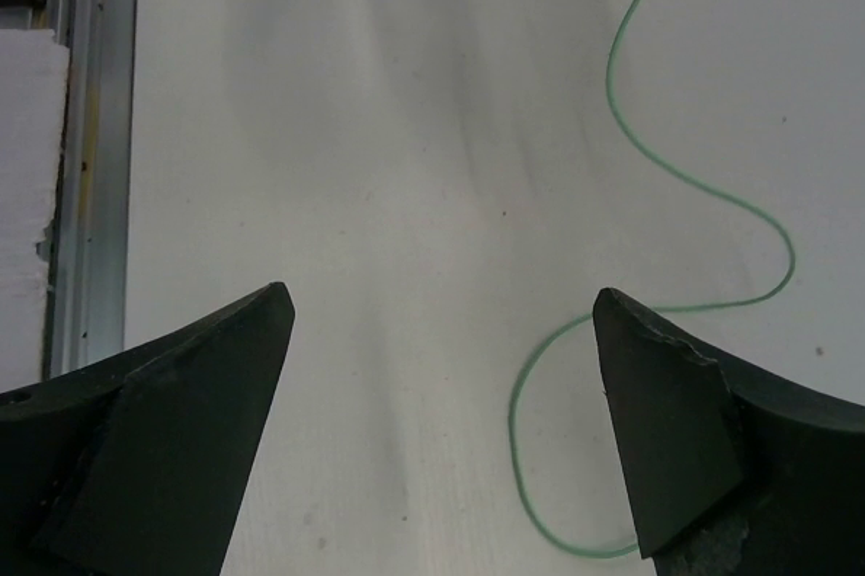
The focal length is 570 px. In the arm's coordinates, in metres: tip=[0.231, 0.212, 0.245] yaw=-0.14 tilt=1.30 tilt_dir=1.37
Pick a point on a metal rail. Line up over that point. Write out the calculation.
Metal rail: pixel (87, 99)
Where the gripper would land: (375, 406)
Error right in the image ≈ -0.213 m
Error up in the image ≈ 0.197 m
Image right, in the arm's axes = (cos(yaw), sin(yaw)) = (cos(-0.14), sin(-0.14)) = (0.990, -0.140)
Image up, in the arm's axes = (-sin(yaw), cos(yaw)) = (0.140, 0.990)
Move = error right × image right + error up × image up = -0.213 × (0.990, -0.140) + 0.197 × (0.140, 0.990) = (-0.183, 0.225) m
Target = tip + move = (0.231, 0.212) + (-0.183, 0.225) = (0.048, 0.437) m
Length of the move = √((-0.183)² + 0.225²) = 0.290 m
Lined up to begin with (within 0.02 m)? 0.290 ≥ 0.02, so no
